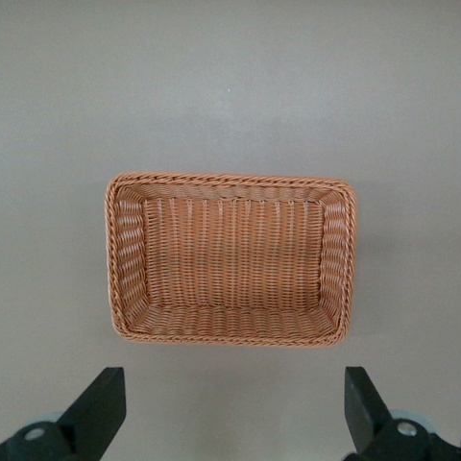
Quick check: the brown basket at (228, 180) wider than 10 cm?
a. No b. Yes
b
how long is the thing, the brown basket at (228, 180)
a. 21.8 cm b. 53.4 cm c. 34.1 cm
c
